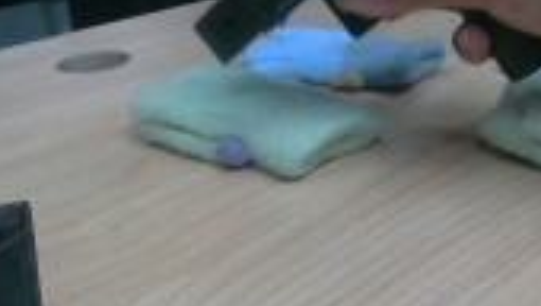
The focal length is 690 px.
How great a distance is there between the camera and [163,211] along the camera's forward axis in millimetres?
280

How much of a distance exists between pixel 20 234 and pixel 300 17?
19.14 inches

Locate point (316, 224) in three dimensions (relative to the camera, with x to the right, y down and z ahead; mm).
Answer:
(18, 28, 263)

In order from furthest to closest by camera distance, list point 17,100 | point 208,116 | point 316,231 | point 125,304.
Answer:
point 17,100, point 208,116, point 316,231, point 125,304

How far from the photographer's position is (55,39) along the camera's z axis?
0.540 metres

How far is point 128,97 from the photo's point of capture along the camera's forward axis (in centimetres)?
41.3

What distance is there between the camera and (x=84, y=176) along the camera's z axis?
0.317m

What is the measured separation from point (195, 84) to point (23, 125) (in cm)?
10.0

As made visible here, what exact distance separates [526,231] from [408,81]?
156mm

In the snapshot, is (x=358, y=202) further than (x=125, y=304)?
Yes

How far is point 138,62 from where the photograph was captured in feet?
1.556

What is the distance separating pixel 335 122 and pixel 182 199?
76 millimetres

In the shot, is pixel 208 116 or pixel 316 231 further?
pixel 208 116

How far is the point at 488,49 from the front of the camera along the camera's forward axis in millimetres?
280

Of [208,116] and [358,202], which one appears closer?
[358,202]

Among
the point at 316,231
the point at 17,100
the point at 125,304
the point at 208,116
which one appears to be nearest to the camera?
the point at 125,304

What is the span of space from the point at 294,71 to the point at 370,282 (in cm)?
21.1

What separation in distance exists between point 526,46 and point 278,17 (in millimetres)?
107

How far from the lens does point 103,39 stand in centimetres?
53.2

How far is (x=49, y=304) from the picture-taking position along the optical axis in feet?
0.744

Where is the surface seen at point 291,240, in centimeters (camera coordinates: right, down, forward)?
(0.8, 3.2, 25.3)

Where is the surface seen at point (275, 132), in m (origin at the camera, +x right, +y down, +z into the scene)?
(0.003, -0.009, 0.306)

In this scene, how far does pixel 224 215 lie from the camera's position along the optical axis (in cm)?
27.5
